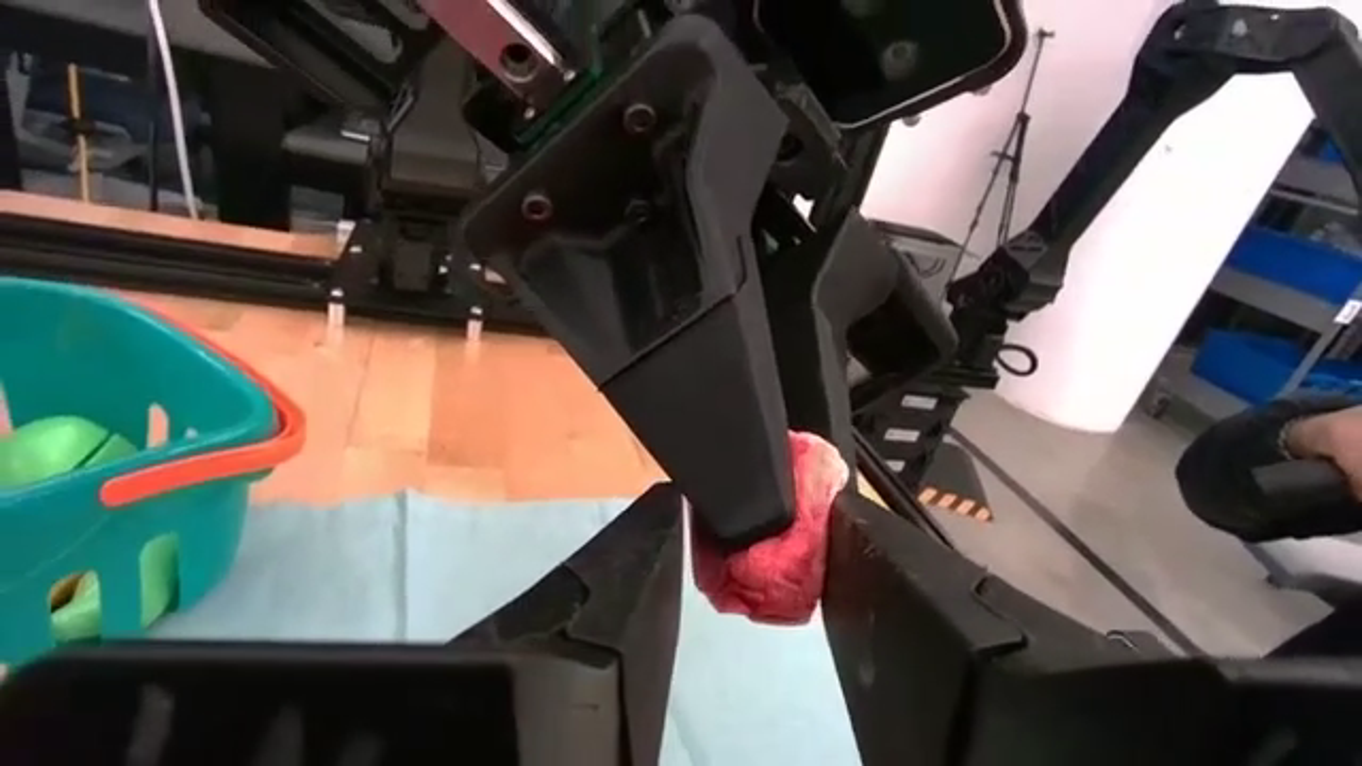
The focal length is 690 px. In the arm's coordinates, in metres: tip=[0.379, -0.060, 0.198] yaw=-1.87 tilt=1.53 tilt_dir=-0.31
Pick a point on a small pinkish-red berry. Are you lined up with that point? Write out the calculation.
Small pinkish-red berry: at (762, 579)
Spot straight below the gripper: (751, 510)
Error right in the picture ~ 0.003 m
Error up in the picture ~ -0.006 m
Picture right, in the arm's axes = (cos(yaw), sin(yaw)) = (cos(-1.87), sin(-1.87)) = (-0.295, -0.956)
Picture up, in the arm's axes = (-sin(yaw), cos(yaw)) = (0.956, -0.295)
Move = error right * picture right + error up * picture up = 0.003 * (-0.295, -0.956) + (-0.006) * (0.956, -0.295) = (-0.007, -0.001) m
New position = tip + move = (0.379, -0.060) + (-0.007, -0.001) = (0.372, -0.061) m
Distance to move = sqrt((-0.007)**2 + (-0.001)**2) = 0.007 m
Lined up (within 0.02 m)? 0.007 < 0.02, so yes
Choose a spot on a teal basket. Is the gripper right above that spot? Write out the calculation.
Teal basket: at (130, 460)
Spot straight below the gripper: (751, 510)
Error right in the picture ~ -0.172 m
Error up in the picture ~ 0.097 m
Picture right, in the arm's axes = (cos(yaw), sin(yaw)) = (cos(-1.87), sin(-1.87)) = (-0.295, -0.956)
Picture up, in the arm's axes = (-sin(yaw), cos(yaw)) = (0.956, -0.295)
Move = error right * picture right + error up * picture up = -0.172 * (-0.295, -0.956) + 0.097 * (0.956, -0.295) = (0.143, 0.136) m
New position = tip + move = (0.379, -0.060) + (0.143, 0.136) = (0.522, 0.076) m
Distance to move = sqrt(0.143**2 + 0.136**2) = 0.197 m
Lined up (within 0.02 m)? 0.197 >= 0.02, so no
